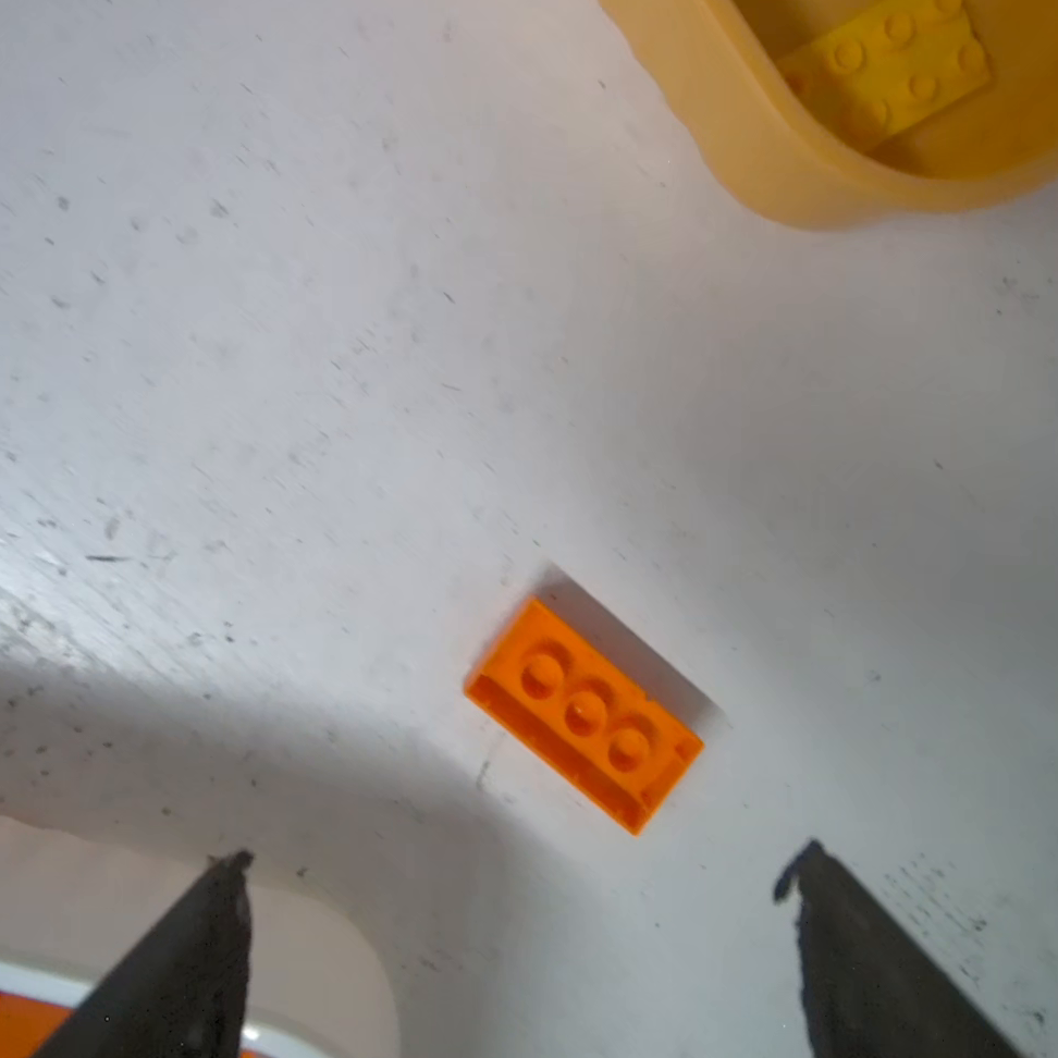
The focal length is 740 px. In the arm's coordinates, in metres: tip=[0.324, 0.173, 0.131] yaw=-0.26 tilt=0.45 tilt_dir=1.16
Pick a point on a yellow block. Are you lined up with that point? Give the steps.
Yellow block: pixel (898, 62)
Going straight down, the gripper lands at: (494, 659)
Error right in the picture ≈ 0.112 m
Error up in the picture ≈ 0.154 m
Picture right, in the arm's axes = (cos(yaw), sin(yaw)) = (cos(-0.26), sin(-0.26)) = (0.966, -0.257)
Picture up, in the arm's axes = (-sin(yaw), cos(yaw)) = (0.257, 0.966)
Move = error right × picture right + error up × picture up = 0.112 × (0.966, -0.257) + 0.154 × (0.257, 0.966) = (0.148, 0.120) m
New position = tip + move = (0.324, 0.173) + (0.148, 0.120) = (0.472, 0.293) m
Distance to move = √(0.148² + 0.120²) = 0.191 m
Lined up (within 0.02 m)? 0.191 ≥ 0.02, so no
